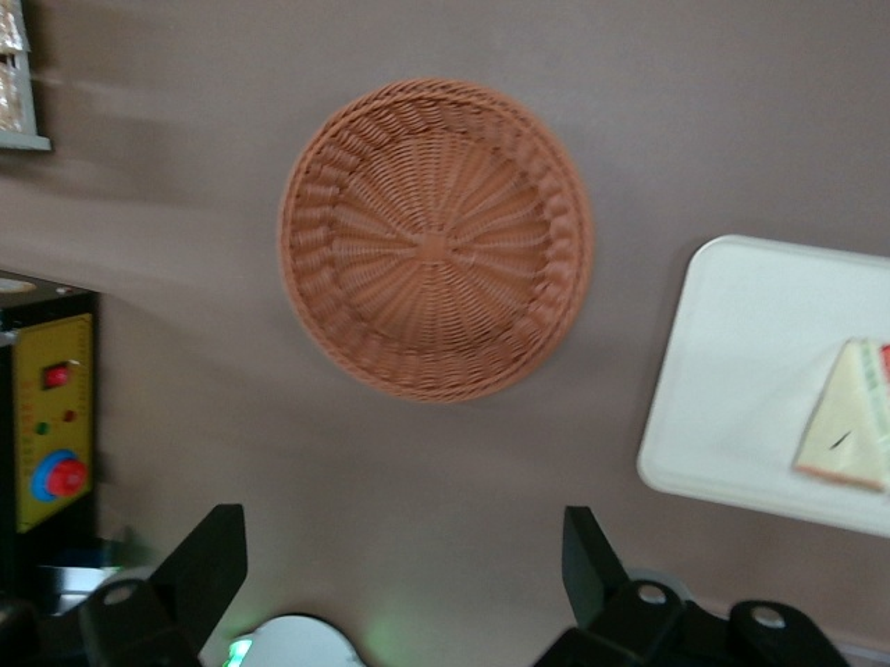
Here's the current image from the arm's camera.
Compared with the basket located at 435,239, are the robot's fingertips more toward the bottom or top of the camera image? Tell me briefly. The robot's fingertips are nearer the bottom of the camera image than the basket located at 435,239.
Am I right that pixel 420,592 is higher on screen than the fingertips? No.
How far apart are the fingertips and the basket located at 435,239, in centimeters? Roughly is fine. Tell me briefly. About 40 centimetres from the basket located at 435,239.
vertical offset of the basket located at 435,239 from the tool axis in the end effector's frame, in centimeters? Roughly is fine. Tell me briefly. You'd move 9 centimetres up.
